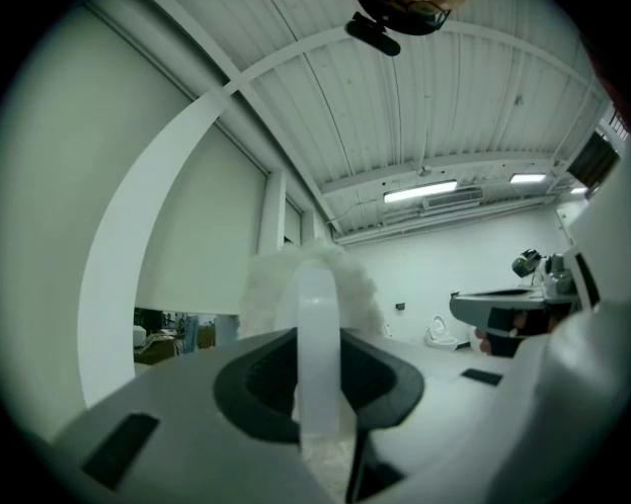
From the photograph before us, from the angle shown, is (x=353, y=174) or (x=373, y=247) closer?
(x=353, y=174)

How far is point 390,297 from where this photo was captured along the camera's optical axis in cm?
258.6

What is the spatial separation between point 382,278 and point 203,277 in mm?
2806

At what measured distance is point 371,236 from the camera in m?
2.987

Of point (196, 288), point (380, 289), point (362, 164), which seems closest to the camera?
point (196, 288)

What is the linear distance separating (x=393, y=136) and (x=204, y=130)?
188.0 cm

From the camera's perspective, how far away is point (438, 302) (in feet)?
7.202

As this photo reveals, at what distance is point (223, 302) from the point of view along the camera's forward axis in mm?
835

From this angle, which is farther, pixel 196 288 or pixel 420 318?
pixel 420 318

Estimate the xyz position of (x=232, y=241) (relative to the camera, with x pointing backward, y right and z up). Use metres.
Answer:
(-0.999, -0.580, 0.074)

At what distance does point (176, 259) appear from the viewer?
0.625 m

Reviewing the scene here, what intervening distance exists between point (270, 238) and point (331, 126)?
1.348 m

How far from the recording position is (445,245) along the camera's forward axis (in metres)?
2.448

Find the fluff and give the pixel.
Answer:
(269, 289)

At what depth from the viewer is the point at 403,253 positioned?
2.765 m

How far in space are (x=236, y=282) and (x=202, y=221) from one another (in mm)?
453

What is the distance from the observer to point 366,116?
124.5 cm

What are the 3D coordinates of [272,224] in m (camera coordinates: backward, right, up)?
(-1.277, -0.364, 0.239)
